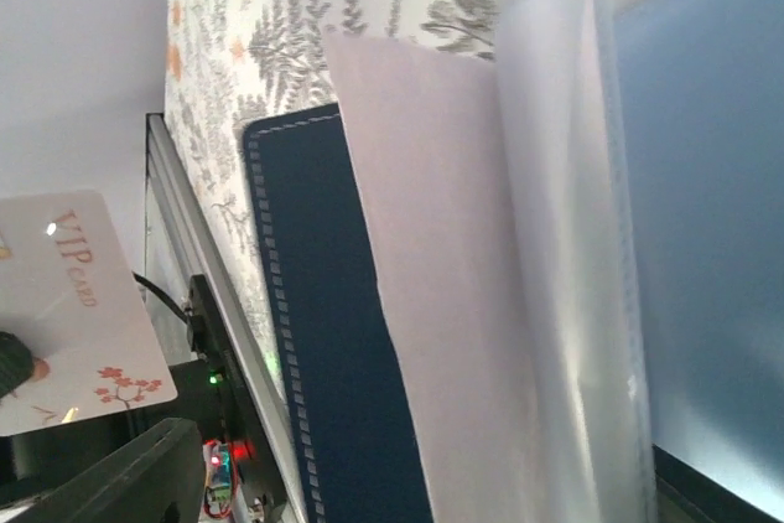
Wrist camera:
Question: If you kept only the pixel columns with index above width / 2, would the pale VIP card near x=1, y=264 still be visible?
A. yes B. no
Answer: B.

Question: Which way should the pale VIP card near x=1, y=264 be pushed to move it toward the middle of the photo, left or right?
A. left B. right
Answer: B.

